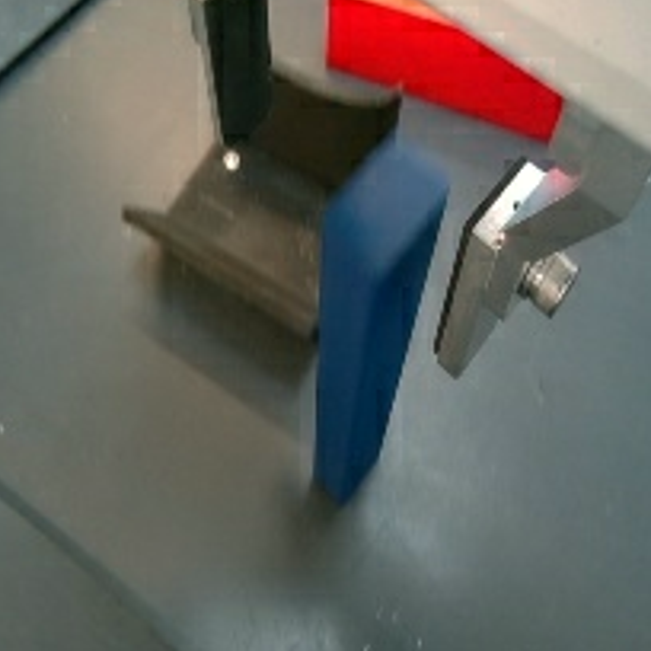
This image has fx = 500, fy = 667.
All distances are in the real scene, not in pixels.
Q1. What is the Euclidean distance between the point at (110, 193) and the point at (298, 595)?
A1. 8.9 inches

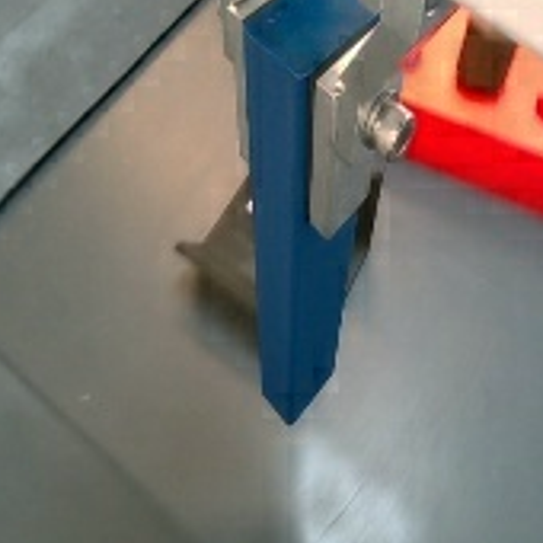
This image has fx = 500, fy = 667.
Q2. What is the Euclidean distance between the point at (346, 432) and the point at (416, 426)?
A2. 2.0 inches

